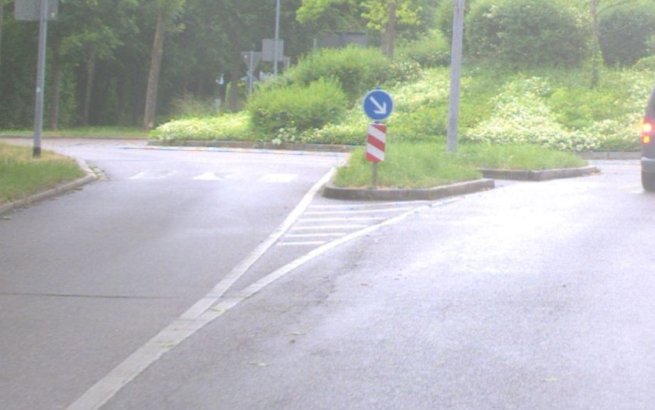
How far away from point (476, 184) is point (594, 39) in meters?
26.4

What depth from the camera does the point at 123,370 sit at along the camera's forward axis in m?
15.5

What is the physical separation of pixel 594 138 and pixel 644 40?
10.7m

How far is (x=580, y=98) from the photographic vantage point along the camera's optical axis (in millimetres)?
58838

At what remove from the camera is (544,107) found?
58.7 meters

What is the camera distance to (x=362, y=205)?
120 feet

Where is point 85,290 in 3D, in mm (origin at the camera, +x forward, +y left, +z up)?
(21665, 1931, -677)

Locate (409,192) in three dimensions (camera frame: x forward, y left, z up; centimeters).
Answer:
(3684, -112, 17)

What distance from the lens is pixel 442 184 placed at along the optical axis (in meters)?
37.3

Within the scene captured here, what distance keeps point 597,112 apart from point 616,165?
1115 centimetres

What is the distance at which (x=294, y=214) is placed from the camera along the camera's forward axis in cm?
3364

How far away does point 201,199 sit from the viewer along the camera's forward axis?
3671cm

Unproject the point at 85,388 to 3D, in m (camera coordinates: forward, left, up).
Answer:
(14.77, 1.31, -0.99)

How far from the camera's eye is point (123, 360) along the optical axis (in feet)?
52.4

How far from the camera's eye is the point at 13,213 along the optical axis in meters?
31.1
